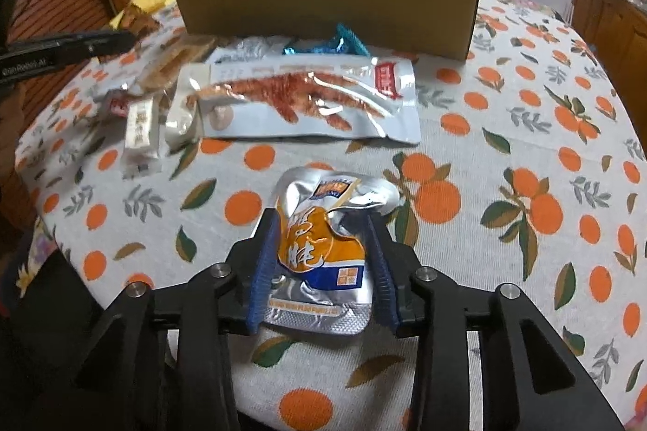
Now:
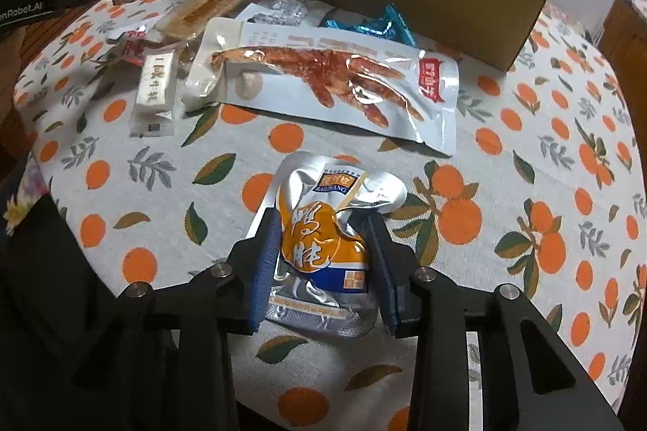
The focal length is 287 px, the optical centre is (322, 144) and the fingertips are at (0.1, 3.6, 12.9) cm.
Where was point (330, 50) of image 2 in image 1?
[288, 73]
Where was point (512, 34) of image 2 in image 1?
[459, 23]
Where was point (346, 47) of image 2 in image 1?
[304, 68]
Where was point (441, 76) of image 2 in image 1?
[396, 75]
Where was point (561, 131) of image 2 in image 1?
[532, 100]
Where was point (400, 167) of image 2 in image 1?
[369, 163]
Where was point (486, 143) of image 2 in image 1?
[452, 126]
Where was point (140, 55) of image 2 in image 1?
[125, 107]
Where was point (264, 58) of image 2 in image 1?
[231, 90]
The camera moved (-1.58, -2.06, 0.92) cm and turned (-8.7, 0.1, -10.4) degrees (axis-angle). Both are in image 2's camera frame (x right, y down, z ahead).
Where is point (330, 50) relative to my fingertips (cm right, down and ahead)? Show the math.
Match in image 1: (288, 73)
Lens distortion: small
With the camera's turn undone = (288, 73) rotated by (8.7, -0.1, 10.4) degrees = (304, 19)
Shift in y = 19 − 50 = -31 px
Pixels from centre = 19 − 144 = -125 px
Depth = (focal length × move down − pixels from centre × move ahead) ÷ shift = (287 × (-2.06) − (-125) × 0.92) ÷ (-31) = (-591.22 − (-115)) ÷ (-31) = -476.22 ÷ (-31) = 15.4 cm
Right of the camera ≈ 0.4 cm
Down from the camera ≈ -5.2 cm
Offset = (right, down, depth) − fingertips = (0.4, -5.2, 15.4) − (0.1, 3.6, 12.9) = (0.3, -8.8, 2.5) cm
Between the fingers? no
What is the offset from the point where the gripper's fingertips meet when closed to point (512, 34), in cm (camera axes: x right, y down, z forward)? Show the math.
Match in image 1: (459, 23)
Lens distortion: too large to triangulate
Estimated depth ≈ 16.5 cm
Right of the camera ≈ 14.0 cm
Down from the camera ≈ -8.1 cm
Offset = (right, down, depth) − fingertips = (14.0, -8.1, 16.5) − (0.1, 3.6, 12.9) = (13.9, -11.7, 3.6) cm
Between the fingers? no
